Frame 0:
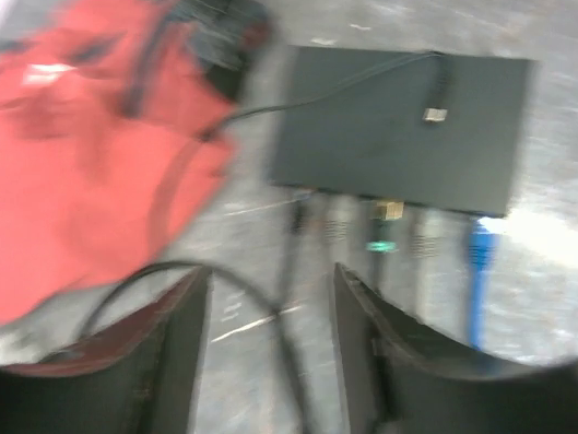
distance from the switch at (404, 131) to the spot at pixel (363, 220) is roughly 6.7cm
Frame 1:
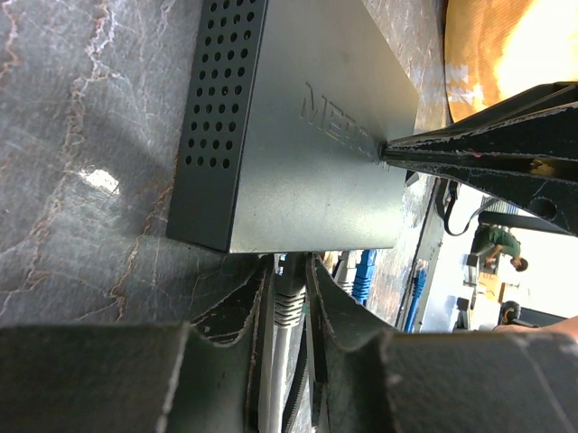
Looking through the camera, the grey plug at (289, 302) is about 14.1cm away.
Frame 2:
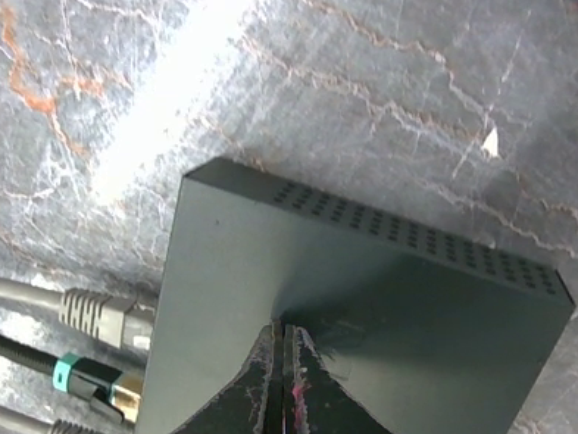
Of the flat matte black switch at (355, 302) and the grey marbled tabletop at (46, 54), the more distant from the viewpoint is the grey marbled tabletop.
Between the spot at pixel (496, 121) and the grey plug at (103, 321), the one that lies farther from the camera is the grey plug at (103, 321).
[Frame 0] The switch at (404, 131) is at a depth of 28.2cm.
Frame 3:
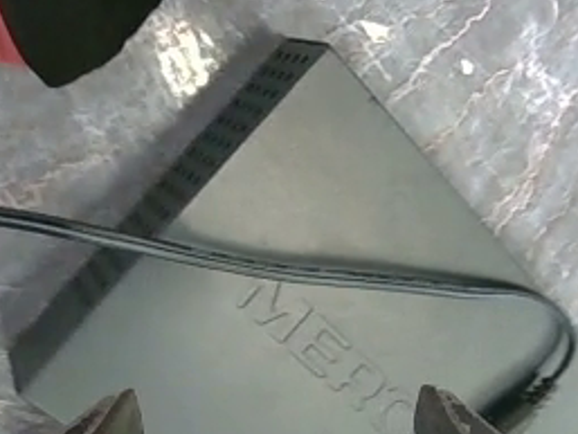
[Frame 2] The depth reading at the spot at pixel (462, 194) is 15.5cm.
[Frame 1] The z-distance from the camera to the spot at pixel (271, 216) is 10.6cm.
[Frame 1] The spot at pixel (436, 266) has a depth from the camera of 50.5cm.
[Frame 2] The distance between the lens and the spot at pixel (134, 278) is 18.6cm.
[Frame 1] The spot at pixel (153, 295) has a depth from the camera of 10.6cm.
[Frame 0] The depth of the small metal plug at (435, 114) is 27.9cm.
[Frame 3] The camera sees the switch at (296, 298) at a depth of 20.2cm.
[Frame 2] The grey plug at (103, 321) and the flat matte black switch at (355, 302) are 7.9cm apart.
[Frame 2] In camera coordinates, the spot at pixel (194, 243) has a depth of 14.9cm.
